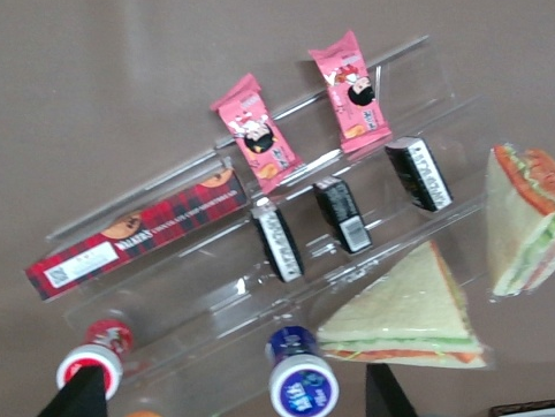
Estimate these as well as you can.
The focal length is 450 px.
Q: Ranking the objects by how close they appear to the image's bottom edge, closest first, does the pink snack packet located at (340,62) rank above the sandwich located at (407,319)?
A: no
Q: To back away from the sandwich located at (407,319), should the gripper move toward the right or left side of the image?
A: left
